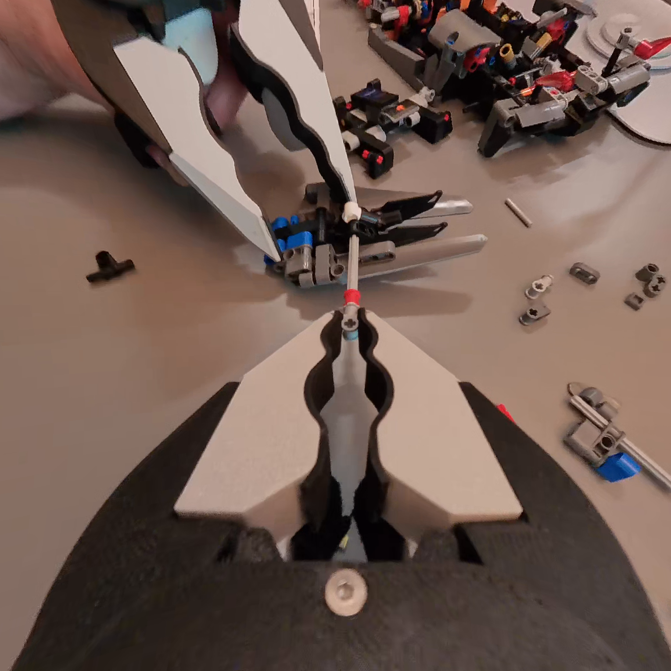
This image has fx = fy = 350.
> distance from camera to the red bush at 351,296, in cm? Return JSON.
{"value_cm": 15.3}
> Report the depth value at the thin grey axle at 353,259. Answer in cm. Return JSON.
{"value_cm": 16.9}
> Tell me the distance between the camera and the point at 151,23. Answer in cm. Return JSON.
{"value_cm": 15.3}
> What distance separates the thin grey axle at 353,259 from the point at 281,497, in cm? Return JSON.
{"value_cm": 12.4}
